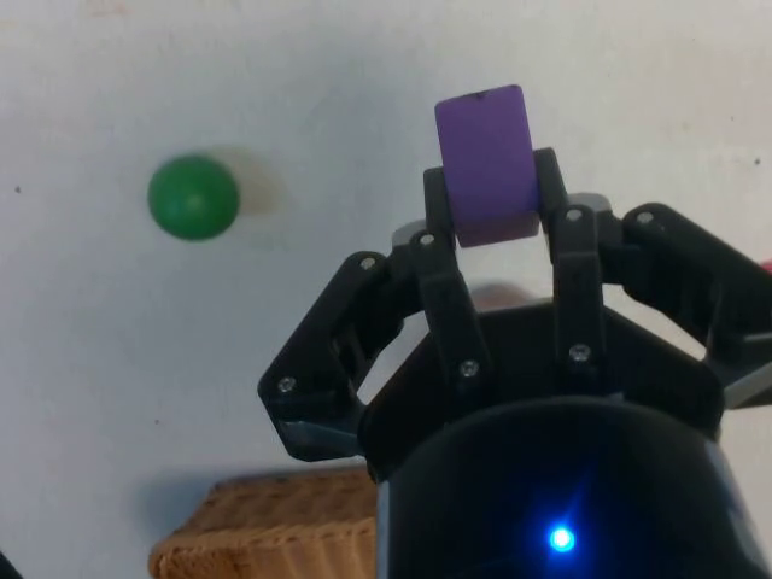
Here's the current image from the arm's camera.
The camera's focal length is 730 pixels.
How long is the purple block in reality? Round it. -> about 4 cm
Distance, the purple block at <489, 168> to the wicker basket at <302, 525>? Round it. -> about 34 cm
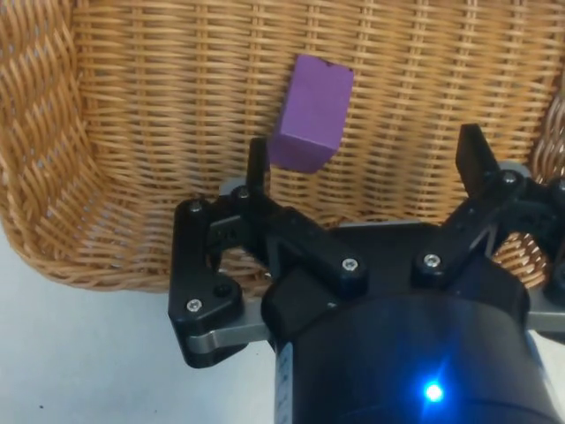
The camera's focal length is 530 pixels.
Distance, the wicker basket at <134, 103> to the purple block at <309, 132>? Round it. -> about 9 cm
